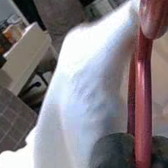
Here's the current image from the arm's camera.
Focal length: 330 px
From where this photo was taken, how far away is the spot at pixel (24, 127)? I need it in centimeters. The spot at pixel (24, 127) sits 59.7 centimeters from the camera.
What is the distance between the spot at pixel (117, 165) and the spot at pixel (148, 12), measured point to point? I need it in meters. As the crow flies, the spot at pixel (117, 165) to the spot at pixel (148, 12) is 0.035 meters.
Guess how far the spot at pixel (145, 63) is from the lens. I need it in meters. Measured from the camera, the spot at pixel (145, 63) is 0.088 meters away.
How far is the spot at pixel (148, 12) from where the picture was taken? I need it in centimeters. The spot at pixel (148, 12) lies at roughly 7.5 centimeters from the camera.
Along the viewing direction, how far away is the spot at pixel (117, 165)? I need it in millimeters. The spot at pixel (117, 165) sits 70 millimeters from the camera.
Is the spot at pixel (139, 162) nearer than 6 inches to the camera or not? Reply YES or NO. YES
